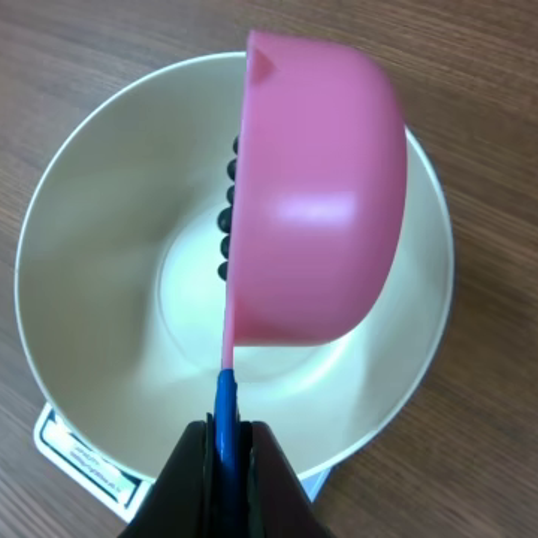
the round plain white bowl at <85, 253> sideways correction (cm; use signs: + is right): -7.0
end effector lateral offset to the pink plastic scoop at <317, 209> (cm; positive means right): +1.7
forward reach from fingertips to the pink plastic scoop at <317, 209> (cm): 1.9
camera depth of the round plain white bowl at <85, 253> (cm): 23.1
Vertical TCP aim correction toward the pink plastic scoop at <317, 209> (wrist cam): up
